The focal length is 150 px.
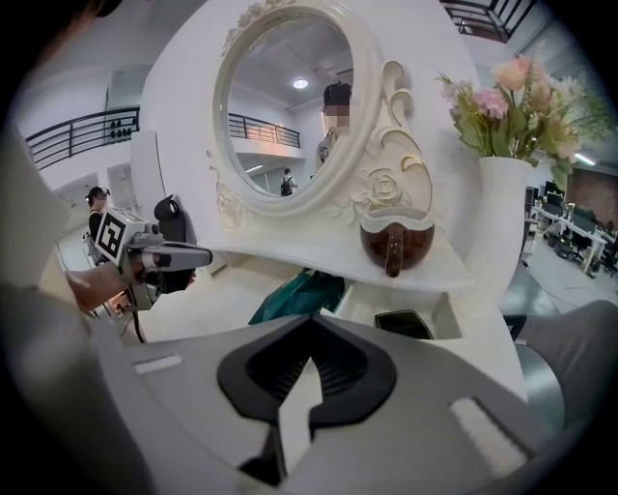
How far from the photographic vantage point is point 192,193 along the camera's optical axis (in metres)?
0.694

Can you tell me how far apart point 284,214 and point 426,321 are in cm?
36.6

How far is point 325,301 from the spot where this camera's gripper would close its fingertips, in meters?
0.124

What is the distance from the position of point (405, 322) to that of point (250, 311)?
0.267 m

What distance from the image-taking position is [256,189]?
0.419 meters

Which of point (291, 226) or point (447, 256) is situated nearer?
point (447, 256)

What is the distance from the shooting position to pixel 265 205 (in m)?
0.378

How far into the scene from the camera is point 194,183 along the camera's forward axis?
640 millimetres

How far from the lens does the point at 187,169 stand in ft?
2.080

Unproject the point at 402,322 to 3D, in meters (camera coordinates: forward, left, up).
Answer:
(0.167, -0.123, -0.108)

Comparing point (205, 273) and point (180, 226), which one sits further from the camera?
point (180, 226)

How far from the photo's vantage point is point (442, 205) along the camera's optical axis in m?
0.198

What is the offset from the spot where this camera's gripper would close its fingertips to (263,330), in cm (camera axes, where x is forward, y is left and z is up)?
(-2.5, 2.4, -0.1)

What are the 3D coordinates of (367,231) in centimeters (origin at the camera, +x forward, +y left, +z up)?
(17.6, -6.9, 1.5)

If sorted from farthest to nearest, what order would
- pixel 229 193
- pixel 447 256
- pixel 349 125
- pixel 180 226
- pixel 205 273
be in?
pixel 180 226 > pixel 229 193 > pixel 205 273 > pixel 349 125 > pixel 447 256

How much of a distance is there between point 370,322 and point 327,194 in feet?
0.813

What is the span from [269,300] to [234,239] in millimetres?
326

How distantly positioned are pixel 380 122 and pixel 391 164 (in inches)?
3.03

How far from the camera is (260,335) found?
7.4cm

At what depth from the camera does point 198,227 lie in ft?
2.666

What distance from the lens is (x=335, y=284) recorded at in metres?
0.244

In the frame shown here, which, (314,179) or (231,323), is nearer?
(231,323)

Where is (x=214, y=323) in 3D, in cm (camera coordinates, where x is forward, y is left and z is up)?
(23.3, 19.1, -15.6)

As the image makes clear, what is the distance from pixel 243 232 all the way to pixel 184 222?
73.9 cm

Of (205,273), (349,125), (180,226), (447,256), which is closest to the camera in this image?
(447,256)

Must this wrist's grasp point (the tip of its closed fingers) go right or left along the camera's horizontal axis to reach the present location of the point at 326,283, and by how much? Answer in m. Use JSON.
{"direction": "right", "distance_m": 0.031}

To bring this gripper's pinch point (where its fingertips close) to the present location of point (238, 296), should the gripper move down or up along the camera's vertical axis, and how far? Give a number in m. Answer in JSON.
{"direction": "down", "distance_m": 0.070}
